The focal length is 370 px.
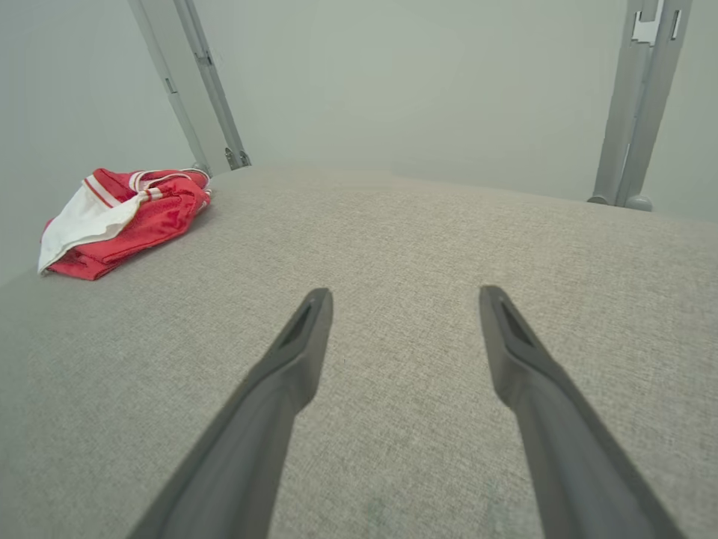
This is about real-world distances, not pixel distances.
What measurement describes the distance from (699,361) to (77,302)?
1.532 ft

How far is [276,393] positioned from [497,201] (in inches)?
13.71

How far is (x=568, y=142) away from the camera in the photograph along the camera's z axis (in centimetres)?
57.5

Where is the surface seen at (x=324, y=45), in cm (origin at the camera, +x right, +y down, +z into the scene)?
(-7.1, -46.7, 77.0)

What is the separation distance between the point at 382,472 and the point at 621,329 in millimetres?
154

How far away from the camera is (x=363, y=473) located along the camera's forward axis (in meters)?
0.170

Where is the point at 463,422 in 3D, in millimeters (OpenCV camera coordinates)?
(51, 75, 175)

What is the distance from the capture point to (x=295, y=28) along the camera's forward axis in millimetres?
791

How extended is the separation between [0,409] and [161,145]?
887 millimetres

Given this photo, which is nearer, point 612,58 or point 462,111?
point 612,58

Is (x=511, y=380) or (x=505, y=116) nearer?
(x=511, y=380)

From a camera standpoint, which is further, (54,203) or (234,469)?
(54,203)

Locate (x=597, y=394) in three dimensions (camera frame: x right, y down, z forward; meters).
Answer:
(0.118, 0.062, 0.170)

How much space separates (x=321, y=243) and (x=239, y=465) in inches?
11.00

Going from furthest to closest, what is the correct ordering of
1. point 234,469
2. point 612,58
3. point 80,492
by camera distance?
point 612,58 > point 80,492 > point 234,469

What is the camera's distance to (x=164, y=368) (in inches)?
10.09

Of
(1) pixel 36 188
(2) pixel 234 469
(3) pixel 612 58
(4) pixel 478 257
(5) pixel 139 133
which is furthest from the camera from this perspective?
(5) pixel 139 133

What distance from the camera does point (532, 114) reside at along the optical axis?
0.585 meters

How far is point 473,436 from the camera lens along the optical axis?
0.555 feet

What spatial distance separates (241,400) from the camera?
74mm

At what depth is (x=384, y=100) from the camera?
0.751m

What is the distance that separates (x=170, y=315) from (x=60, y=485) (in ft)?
0.404

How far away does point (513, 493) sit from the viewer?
0.147 metres
